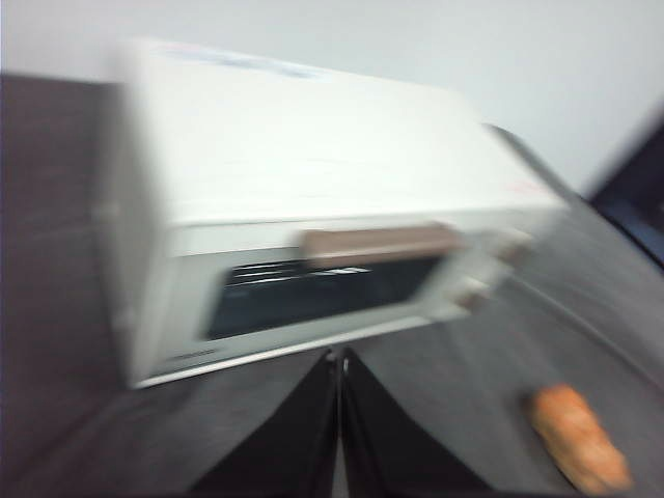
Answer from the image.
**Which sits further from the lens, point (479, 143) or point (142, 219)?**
Of the pair point (142, 219) and point (479, 143), the one farther out is point (479, 143).

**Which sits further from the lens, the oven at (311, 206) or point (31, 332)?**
Of the pair point (31, 332) and the oven at (311, 206), the one farther out is point (31, 332).

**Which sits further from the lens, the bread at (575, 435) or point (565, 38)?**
Of the pair point (565, 38) and the bread at (575, 435), the one farther out is point (565, 38).

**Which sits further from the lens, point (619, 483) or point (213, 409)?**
Of the pair point (213, 409) and point (619, 483), the one farther out is point (619, 483).

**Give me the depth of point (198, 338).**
The camera sees point (198, 338) at a depth of 354 millimetres.

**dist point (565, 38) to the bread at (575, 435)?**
As the crow flies, point (565, 38) to the bread at (575, 435) is 880 millimetres.

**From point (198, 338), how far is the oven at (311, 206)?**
As the crow flies, point (198, 338) to the oven at (311, 206) is 138 millimetres.

